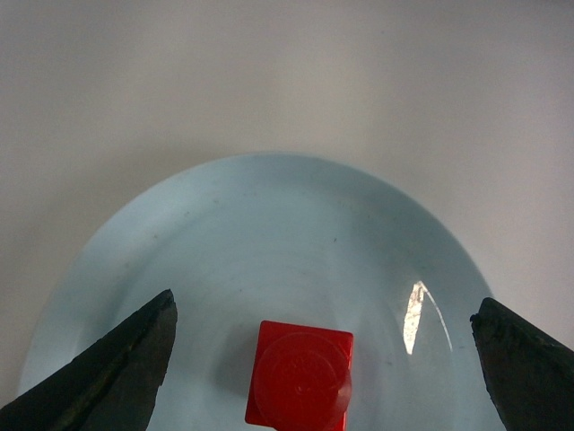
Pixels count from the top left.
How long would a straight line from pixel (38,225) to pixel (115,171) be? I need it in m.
0.044 m

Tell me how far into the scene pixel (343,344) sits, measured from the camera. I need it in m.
0.109 m

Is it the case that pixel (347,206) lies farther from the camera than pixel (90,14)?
No

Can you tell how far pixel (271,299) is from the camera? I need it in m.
0.160 m

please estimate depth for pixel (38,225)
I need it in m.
0.174 m

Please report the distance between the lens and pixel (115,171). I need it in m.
0.184 m

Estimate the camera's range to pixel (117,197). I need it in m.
0.179 m

